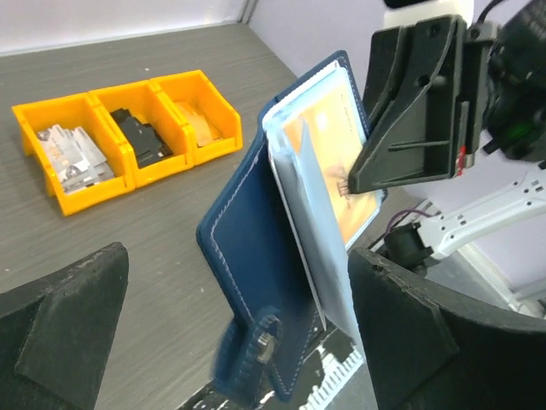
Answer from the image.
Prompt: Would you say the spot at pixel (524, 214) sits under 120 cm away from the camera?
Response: Yes

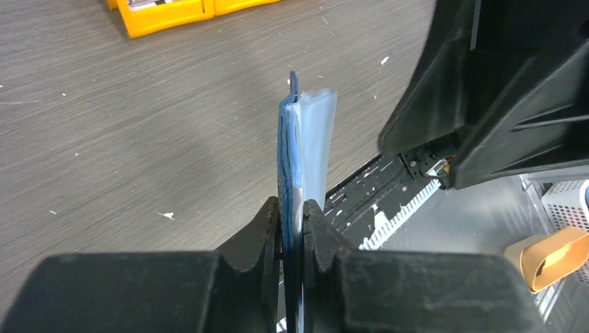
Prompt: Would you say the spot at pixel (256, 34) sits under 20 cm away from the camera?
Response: No

